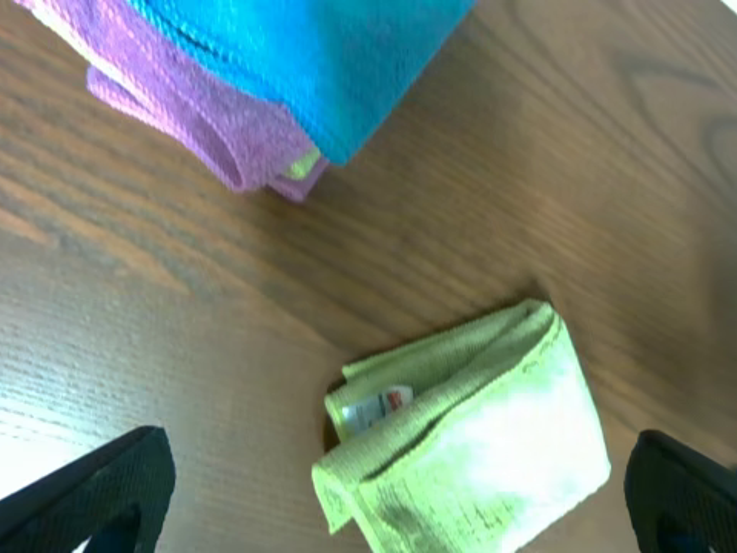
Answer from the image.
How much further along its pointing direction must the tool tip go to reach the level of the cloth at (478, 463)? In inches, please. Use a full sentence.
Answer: The forward distance from the fingertips along the approach axis to the cloth at (478, 463) is 5.0 inches.
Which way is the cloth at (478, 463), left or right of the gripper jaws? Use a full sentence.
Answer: Relative to the gripper, the cloth at (478, 463) is on the right.
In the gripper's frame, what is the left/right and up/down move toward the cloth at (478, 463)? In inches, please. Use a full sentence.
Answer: The in-plane displacement from the gripper axis to the cloth at (478, 463) amounts to 1.8 inches right and 5.3 inches down.
